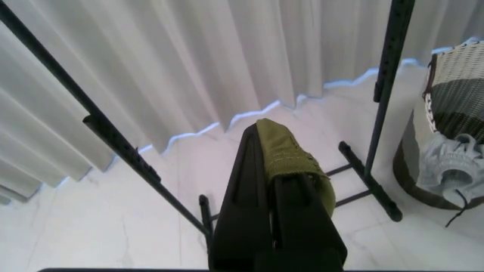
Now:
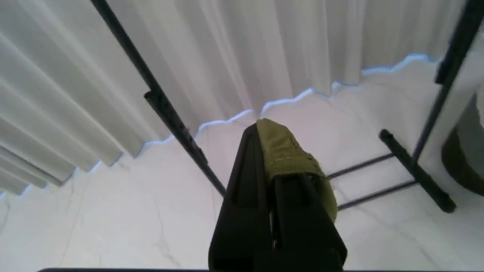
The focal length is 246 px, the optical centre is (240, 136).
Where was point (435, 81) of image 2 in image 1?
[374, 100]
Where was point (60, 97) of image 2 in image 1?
[22, 112]
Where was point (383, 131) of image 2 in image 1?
[342, 143]
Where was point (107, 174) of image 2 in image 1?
[74, 189]
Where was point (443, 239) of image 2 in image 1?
[391, 246]
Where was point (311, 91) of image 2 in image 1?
[278, 103]
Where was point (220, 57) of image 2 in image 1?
[185, 73]
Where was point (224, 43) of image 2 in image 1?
[187, 59]
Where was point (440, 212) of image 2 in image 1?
[390, 221]
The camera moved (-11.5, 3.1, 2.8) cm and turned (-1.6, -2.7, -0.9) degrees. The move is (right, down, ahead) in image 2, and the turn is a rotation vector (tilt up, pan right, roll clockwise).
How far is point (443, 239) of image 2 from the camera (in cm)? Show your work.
Same point in image 1: (391, 246)
Lens distortion: small
With the camera's turn undone = (391, 246) rotated by (1.6, 2.7, 0.9) degrees = (404, 244)
Disparity in x = 404 − 443 = -39 px
Pixels from centre = 404 − 240 = 164 px
Depth = (focal length × move right − pixels from centre × move ahead) ÷ disparity = (246 × (-11.5) − 164 × 2.8) ÷ (-39) = (-2829 − 459.2) ÷ (-39) = -3288.2 ÷ (-39) = 84.3 cm
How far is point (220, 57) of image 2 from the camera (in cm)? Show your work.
Same point in image 1: (185, 73)
Lens distortion: small
With the camera's turn undone = (185, 73) rotated by (1.6, 2.7, 0.9) degrees = (198, 65)
Disparity in x = 198 − 220 = -22 px
Pixels from centre = 198 − 240 = -42 px
Depth = (focal length × move right − pixels from centre × move ahead) ÷ disparity = (246 × (-11.5) − (-42) × 2.8) ÷ (-22) = (-2829 − (-117.6)) ÷ (-22) = -2711.4 ÷ (-22) = 123.2 cm
